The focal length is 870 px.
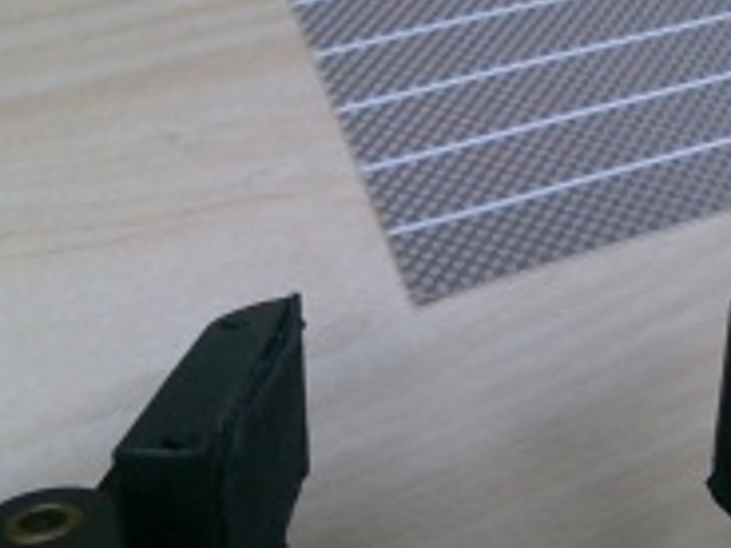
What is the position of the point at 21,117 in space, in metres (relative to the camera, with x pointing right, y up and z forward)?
(-0.055, 0.025, 0.147)

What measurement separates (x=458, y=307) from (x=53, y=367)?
5.8cm

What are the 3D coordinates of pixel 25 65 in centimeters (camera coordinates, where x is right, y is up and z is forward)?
(-5.6, 3.5, 15.3)

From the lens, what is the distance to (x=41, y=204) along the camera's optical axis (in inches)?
5.47

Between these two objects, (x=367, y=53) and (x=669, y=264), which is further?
(x=367, y=53)

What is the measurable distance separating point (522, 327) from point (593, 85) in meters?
0.049

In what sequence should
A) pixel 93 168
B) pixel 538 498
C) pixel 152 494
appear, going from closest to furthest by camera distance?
pixel 152 494 → pixel 538 498 → pixel 93 168

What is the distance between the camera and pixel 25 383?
12.4 centimetres

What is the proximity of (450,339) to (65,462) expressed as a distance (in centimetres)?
5.6

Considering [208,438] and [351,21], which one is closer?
[208,438]

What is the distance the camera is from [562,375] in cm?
12.2

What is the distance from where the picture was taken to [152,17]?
15.8 centimetres

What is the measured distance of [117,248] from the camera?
135mm

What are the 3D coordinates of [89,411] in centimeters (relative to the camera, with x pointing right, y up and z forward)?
(-3.8, -1.9, 12.2)

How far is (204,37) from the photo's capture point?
0.155 meters

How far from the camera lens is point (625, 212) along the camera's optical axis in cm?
13.5

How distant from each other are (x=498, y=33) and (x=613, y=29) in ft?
0.069

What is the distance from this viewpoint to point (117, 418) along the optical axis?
0.121 m

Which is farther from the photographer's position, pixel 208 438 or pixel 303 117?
pixel 303 117

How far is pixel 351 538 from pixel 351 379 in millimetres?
23

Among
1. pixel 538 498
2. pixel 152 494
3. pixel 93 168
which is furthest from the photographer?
pixel 93 168

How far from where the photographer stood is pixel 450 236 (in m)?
0.134

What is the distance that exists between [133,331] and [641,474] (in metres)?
0.075
